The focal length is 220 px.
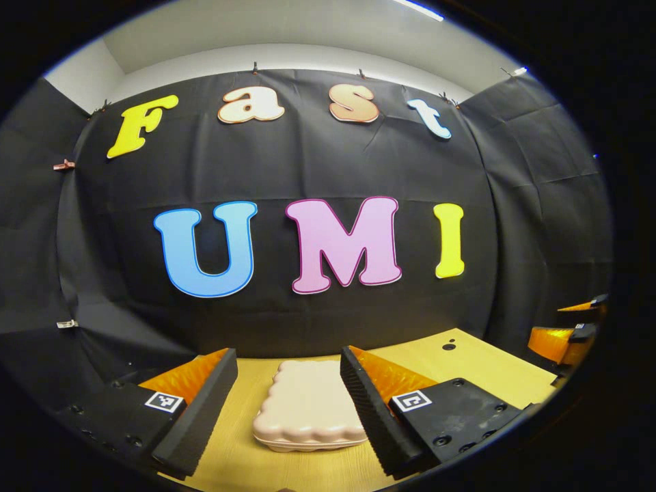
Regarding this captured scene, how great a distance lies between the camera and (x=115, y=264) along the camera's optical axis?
1.737 ft

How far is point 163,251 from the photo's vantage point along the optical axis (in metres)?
0.57

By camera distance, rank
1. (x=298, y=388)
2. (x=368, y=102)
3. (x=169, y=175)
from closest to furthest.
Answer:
(x=298, y=388), (x=169, y=175), (x=368, y=102)

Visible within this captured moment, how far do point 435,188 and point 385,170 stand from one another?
0.21 meters

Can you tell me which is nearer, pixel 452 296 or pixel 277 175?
pixel 277 175

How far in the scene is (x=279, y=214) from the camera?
633 millimetres

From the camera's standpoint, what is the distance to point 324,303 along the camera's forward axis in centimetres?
68.1

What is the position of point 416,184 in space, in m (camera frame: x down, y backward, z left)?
(-0.242, -0.705, -0.320)

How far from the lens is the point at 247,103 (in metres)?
0.59

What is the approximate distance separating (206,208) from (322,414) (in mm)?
681

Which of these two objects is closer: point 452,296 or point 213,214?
point 213,214

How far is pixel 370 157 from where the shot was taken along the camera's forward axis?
673 mm

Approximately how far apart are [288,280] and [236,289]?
0.543 feet

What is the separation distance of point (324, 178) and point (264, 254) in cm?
32.5

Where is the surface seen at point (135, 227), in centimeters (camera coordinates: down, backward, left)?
(-8.0, -54.1, 65.9)

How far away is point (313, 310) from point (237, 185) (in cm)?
50.9

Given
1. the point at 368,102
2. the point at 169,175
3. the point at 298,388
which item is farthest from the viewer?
the point at 368,102

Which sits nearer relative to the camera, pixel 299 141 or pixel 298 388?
pixel 298 388

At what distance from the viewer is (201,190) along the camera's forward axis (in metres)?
0.58

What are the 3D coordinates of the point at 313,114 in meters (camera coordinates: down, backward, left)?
(-0.517, -0.632, 0.025)

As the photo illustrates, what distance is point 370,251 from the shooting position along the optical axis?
0.68 m

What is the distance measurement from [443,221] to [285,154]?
0.61 metres

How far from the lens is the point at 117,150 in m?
0.49
